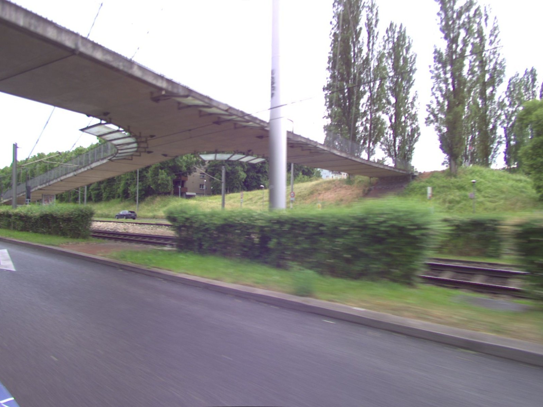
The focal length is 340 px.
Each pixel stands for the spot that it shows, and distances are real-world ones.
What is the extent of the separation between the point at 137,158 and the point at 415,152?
164ft

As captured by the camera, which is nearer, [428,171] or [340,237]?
[340,237]

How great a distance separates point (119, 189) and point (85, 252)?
234 ft

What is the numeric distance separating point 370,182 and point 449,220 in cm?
3997

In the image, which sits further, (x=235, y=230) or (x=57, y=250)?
(x=57, y=250)

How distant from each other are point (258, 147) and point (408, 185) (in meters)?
25.3

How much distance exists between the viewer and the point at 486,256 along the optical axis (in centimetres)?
976

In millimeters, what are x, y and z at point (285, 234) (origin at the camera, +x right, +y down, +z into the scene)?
(308, 678, 7596)

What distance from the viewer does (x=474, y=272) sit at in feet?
27.7

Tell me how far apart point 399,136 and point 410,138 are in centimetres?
462

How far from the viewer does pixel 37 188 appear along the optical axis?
36.5m

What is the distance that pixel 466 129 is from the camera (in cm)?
3911

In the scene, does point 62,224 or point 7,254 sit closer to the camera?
point 7,254

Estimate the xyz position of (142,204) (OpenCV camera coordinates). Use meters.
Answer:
(-25.28, 0.19, 64.38)

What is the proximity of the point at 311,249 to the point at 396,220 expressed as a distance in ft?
6.18

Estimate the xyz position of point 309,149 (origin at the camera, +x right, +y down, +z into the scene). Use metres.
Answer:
(2.40, -3.34, 21.77)

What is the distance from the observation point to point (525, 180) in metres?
39.8

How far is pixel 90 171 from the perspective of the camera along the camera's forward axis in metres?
27.3

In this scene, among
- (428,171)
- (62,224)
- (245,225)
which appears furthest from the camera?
(428,171)

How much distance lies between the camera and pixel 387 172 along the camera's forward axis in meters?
39.0

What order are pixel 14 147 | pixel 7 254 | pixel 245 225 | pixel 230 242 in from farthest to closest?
pixel 14 147
pixel 7 254
pixel 230 242
pixel 245 225

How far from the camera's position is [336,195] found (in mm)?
44875

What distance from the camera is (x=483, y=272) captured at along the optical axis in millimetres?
8194
